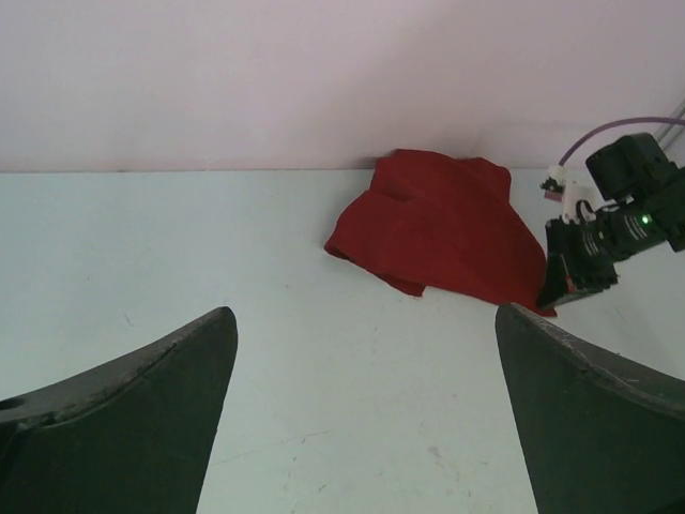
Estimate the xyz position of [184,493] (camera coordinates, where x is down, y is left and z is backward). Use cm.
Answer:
(5.7, 3.8, -11.2)

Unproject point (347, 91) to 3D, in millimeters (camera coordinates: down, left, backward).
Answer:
(-223, -7, -622)

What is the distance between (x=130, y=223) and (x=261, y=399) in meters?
0.283

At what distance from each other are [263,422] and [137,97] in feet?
1.339

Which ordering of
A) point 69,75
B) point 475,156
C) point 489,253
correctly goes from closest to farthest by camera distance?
point 69,75, point 489,253, point 475,156

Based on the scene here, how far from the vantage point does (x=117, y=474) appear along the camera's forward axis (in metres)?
0.083

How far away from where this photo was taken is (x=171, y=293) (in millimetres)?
535

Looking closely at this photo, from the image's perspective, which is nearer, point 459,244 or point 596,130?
point 459,244

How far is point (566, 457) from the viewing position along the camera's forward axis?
0.307 feet

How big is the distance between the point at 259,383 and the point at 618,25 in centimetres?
68.6

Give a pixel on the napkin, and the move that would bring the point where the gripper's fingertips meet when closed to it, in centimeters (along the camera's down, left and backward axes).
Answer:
(442, 225), offset (-6.0, -12.7, -45.7)

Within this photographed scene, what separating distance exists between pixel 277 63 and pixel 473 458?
20.10 inches

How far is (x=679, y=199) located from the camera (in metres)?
0.424

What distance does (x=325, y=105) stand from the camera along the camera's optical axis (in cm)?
63.2

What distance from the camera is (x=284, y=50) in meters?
0.559

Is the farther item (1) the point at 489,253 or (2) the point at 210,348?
(1) the point at 489,253

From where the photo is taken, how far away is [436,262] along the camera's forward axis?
597 millimetres

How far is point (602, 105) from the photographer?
2.462ft
